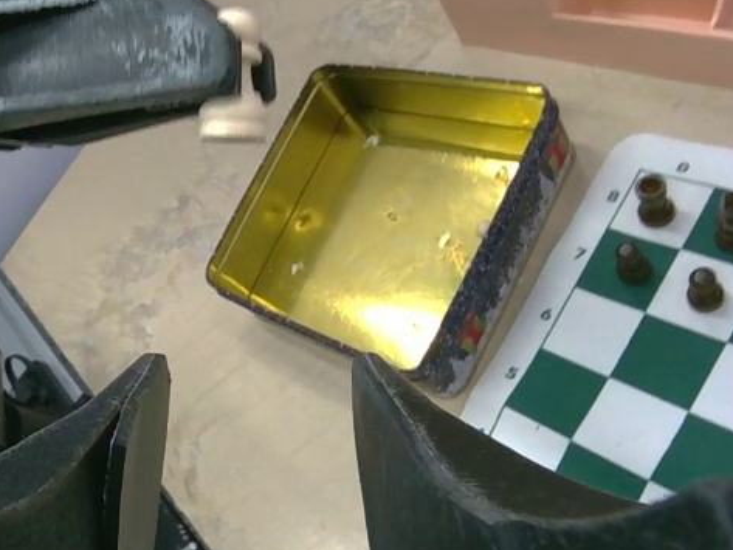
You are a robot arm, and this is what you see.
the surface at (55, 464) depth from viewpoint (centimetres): 7.9
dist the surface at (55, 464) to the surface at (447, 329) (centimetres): 27.3
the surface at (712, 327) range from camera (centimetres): 33.9
